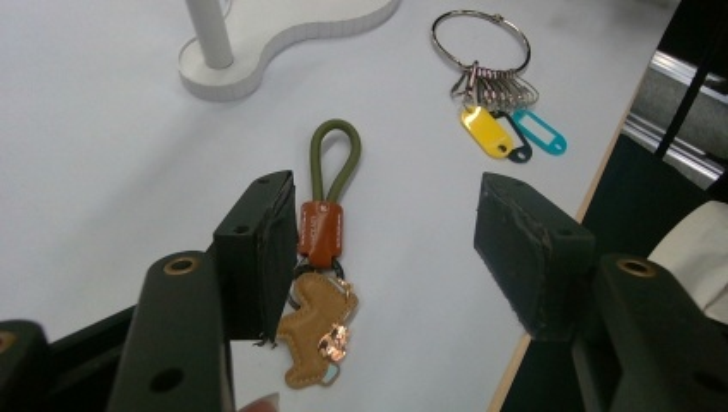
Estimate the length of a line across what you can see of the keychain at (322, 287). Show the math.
Physical size ≈ 16.3 cm
Edge pixels: (305, 386), (351, 125)
Size in the image = √((351 - 305)² + (386 - 125)²) = 265 px
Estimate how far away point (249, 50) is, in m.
0.28
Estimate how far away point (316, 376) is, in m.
0.19
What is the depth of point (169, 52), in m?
0.28
